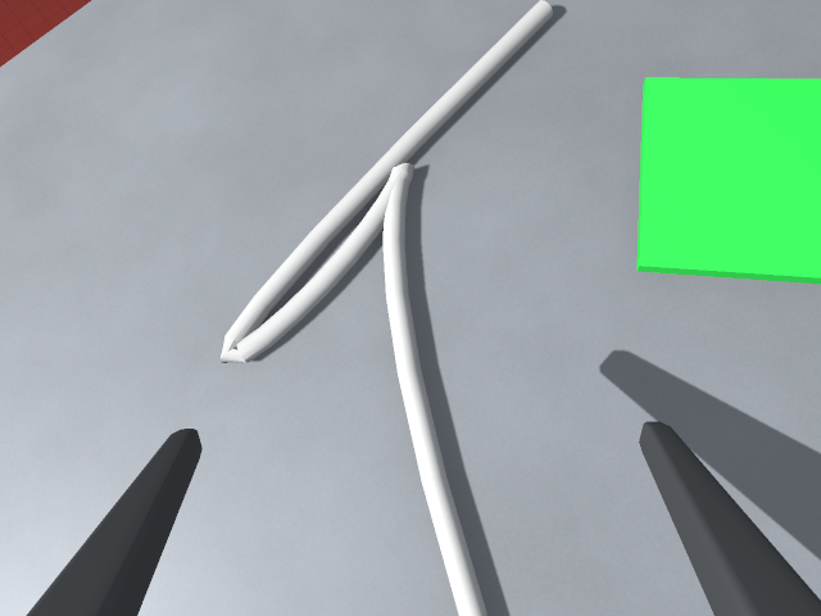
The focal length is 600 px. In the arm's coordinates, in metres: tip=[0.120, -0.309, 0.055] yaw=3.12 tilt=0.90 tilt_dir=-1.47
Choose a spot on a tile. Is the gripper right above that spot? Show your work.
Tile: at (731, 179)
Going straight down, the gripper lands at: (459, 471)
Offset right in the picture ≈ 0.081 m
Offset up in the picture ≈ 0.079 m
Picture right, in the arm's axes = (cos(yaw), sin(yaw)) = (cos(3.12), sin(3.12)) = (-1.000, 0.022)
Picture up, in the arm's axes = (-sin(yaw), cos(yaw)) = (-0.022, -1.000)
Move = offset right × picture right + offset up × picture up = 0.081 × (-1.000, 0.022) + 0.079 × (-0.022, -1.000) = (-0.083, -0.077) m
Target = tip + move = (0.120, -0.309) + (-0.083, -0.077) = (0.037, -0.386) m
Length of the move = √((-0.083)² + (-0.077)²) = 0.113 m
Lined up (within 0.02 m)? 0.113 ≥ 0.02, so no
